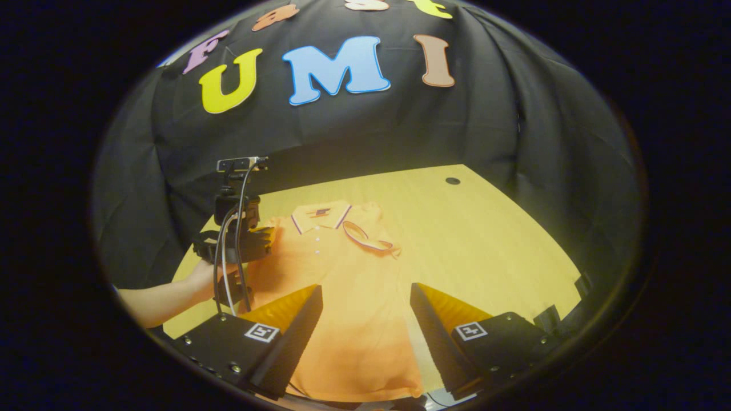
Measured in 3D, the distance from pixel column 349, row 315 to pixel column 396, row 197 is 15.6 inches.
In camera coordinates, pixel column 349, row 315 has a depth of 10.2 inches.
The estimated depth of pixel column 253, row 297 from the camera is 11.0 inches.
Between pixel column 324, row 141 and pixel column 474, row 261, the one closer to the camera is pixel column 474, row 261.
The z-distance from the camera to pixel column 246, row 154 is 22.0 inches.
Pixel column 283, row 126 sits 20.7 inches from the camera.
